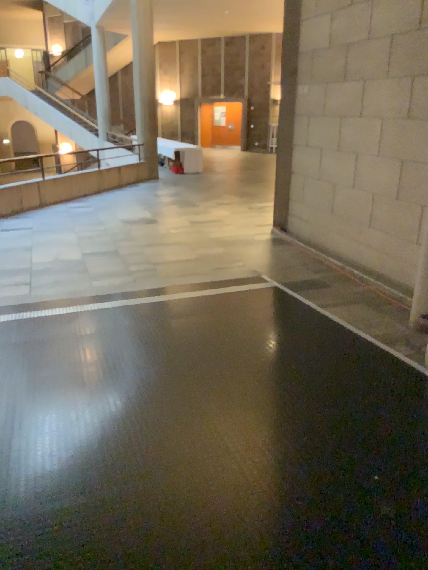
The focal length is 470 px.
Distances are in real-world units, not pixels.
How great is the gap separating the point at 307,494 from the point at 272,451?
305 millimetres

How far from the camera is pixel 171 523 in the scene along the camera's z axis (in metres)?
1.83

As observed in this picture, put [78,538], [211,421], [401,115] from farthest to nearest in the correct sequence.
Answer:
[401,115], [211,421], [78,538]

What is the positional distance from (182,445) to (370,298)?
297 centimetres

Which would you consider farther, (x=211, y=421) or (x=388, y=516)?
(x=211, y=421)

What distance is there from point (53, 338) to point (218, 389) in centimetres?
151

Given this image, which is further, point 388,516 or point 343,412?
point 343,412

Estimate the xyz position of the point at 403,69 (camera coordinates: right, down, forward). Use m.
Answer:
(1.85, -2.04, 4.54)

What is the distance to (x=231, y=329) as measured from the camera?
3.70 m

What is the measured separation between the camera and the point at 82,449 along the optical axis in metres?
2.29

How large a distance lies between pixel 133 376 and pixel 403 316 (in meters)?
2.56

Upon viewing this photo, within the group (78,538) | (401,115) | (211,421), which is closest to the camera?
(78,538)

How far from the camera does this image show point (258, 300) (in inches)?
172

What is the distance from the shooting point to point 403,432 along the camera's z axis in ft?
7.84

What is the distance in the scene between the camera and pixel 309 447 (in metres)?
2.28

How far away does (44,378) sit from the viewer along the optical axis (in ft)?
9.78

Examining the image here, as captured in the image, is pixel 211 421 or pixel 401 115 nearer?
pixel 211 421

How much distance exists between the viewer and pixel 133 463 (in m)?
2.19

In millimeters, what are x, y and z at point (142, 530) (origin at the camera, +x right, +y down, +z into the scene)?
(-272, 969, 1804)

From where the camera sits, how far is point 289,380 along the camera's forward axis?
291cm

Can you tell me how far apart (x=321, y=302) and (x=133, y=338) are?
1.87 m

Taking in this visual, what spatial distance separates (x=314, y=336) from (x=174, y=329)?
1098 millimetres

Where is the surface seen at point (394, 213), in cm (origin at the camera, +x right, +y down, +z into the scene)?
(189, -68, 488)
